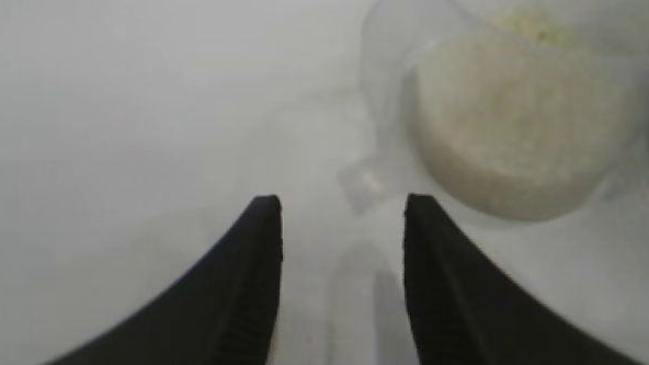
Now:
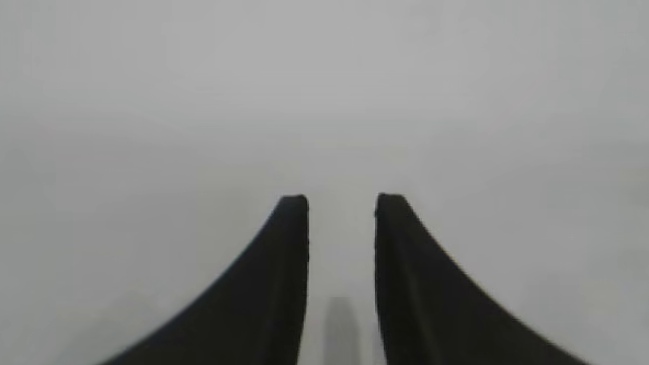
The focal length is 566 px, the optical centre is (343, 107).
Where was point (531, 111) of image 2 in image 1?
[199, 42]
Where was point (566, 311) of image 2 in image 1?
[218, 231]
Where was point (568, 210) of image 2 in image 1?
[229, 131]
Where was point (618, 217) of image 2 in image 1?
[279, 124]
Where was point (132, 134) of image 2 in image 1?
out of view
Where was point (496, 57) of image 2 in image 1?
out of view
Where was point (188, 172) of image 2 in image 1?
out of view
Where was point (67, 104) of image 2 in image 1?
out of view
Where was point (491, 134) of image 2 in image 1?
[155, 76]
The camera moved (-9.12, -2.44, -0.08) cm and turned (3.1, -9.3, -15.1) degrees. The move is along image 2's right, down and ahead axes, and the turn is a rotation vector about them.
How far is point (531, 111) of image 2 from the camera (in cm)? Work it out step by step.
Same point in image 1: (199, 42)
Lens distortion: small
Corrected for the turn = (199, 42) rotated by (-3.1, 9.3, 15.1) degrees = (310, 52)
Shift in x = 310 − 531 = -221 px
Pixels from centre = 310 − 343 = -33 px
Depth = (focal length × move right − pixels from centre × move ahead) ÷ shift = (566 × (-9.12) − (-33) × (-0.08)) ÷ (-221) = (-5161.92 − 2.64) ÷ (-221) = -5164.56 ÷ (-221) = 23.4 cm
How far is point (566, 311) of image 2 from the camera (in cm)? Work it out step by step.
Same point in image 1: (218, 231)
Lens distortion: small
Corrected for the turn = (218, 231) rotated by (-3.1, 9.3, 15.1) degrees = (279, 235)
Shift in x = 279 − 566 = -287 px
Pixels from centre = 279 − 343 = -64 px
Depth = (focal length × move right − pixels from centre × move ahead) ÷ shift = (566 × (-9.12) − (-64) × (-0.08)) ÷ (-287) = (-5161.92 − 5.12) ÷ (-287) = -5167.04 ÷ (-287) = 18.0 cm
